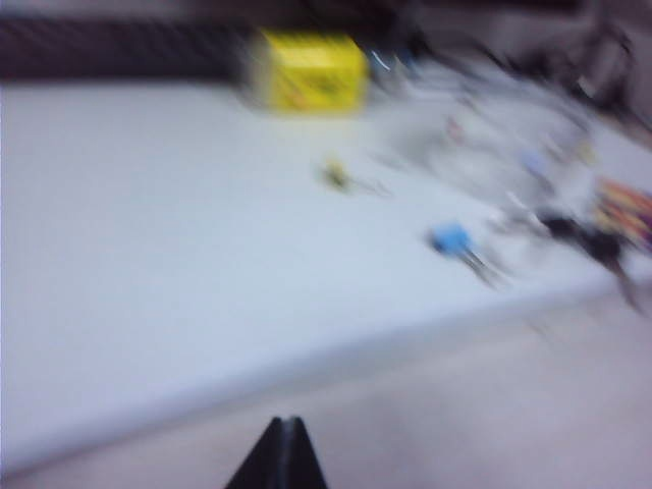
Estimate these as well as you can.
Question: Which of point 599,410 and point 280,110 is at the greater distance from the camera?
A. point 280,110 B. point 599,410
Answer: A.

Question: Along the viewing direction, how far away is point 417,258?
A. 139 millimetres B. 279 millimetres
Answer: B.

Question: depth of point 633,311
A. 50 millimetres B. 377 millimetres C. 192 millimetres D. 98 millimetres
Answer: B.

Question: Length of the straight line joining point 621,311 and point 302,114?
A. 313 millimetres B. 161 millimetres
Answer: A.

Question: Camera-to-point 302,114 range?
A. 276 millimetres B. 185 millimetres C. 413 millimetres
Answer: C.

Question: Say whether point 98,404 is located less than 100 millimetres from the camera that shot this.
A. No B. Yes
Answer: A.

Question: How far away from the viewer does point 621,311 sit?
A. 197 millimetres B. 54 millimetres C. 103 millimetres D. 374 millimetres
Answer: D.

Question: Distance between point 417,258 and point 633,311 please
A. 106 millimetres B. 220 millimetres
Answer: B.

